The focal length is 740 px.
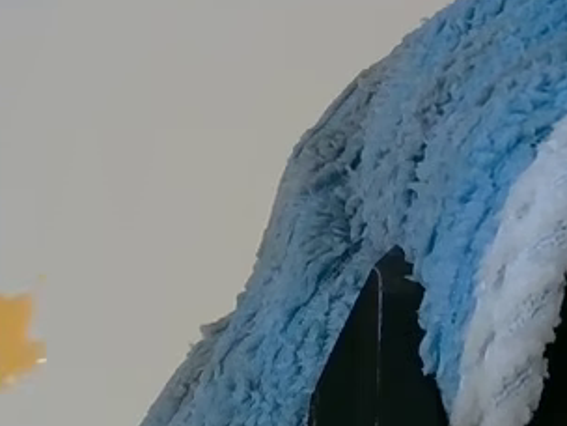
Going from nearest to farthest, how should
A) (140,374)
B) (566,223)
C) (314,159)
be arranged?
(566,223), (314,159), (140,374)

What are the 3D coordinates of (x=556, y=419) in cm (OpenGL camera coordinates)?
(3.1, -2.4, -8.1)

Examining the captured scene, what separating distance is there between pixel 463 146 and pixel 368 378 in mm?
34

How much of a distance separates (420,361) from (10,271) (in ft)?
0.63

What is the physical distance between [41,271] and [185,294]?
0.236ft

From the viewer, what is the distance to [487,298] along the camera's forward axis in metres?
0.08

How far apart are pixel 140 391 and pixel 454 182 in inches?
4.51

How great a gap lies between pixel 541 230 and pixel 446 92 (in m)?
0.04

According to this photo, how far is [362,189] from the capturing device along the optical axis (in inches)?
4.93

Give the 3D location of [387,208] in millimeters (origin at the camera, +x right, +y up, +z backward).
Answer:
(17, 1, -117)

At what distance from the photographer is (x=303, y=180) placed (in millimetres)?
135

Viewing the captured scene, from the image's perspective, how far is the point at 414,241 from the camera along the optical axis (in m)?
0.11

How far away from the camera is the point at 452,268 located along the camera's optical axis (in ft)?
0.31

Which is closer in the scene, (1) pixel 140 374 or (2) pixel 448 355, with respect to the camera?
(2) pixel 448 355

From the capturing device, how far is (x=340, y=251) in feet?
0.41

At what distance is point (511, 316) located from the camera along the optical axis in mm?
81

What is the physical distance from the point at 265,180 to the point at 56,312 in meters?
0.08

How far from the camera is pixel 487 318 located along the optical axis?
3.28 inches

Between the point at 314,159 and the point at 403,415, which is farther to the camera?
the point at 314,159

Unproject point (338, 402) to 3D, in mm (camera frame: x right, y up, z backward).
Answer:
(7, -23, -90)

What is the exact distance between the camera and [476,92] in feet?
0.34

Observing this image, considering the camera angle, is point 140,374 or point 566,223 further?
point 140,374

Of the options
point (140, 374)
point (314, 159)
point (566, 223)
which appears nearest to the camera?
point (566, 223)
